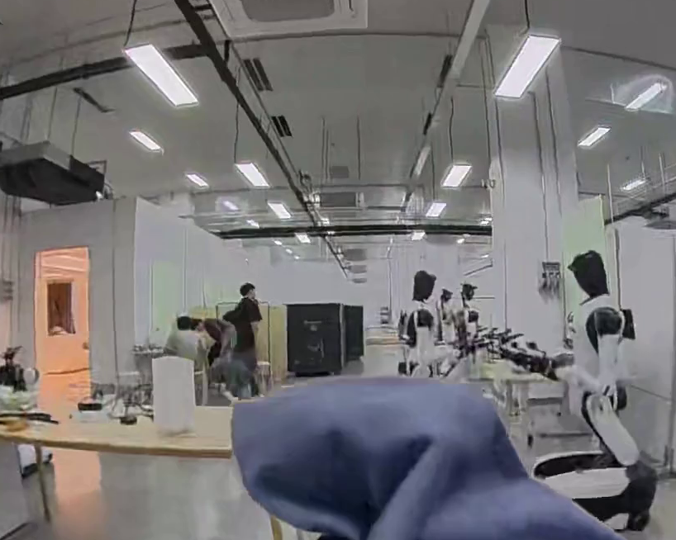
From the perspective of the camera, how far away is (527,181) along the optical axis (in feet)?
18.677

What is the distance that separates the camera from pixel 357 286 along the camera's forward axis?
8.137 meters

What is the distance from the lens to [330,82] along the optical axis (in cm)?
727.5

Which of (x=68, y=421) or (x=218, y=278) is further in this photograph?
(x=218, y=278)

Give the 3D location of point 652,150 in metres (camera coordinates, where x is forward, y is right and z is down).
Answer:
(7.169, 5.628, -2.356)

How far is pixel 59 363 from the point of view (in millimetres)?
6640

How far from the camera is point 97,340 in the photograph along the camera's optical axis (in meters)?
6.512

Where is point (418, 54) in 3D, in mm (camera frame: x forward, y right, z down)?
(6389, 1127, -3166)

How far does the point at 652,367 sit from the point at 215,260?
6703 mm

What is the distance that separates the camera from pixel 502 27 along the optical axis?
5.679 meters

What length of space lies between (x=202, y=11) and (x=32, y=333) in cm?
567.3

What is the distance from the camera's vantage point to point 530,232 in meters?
5.592

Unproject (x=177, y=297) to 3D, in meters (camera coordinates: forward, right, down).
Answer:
(7.719, -2.739, 0.425)

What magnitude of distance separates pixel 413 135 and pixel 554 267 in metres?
4.331

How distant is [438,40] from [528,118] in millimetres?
1643

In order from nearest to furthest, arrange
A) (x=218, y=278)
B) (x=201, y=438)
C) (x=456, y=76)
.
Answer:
1. (x=201, y=438)
2. (x=456, y=76)
3. (x=218, y=278)

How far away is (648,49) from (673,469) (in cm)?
592.5

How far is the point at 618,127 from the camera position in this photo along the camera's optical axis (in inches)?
273.13

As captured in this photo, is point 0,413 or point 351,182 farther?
point 351,182

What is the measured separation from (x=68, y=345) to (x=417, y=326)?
19.348 ft

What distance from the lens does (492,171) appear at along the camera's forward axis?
602.8 cm

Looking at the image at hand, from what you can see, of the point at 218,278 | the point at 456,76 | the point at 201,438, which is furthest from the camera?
the point at 218,278
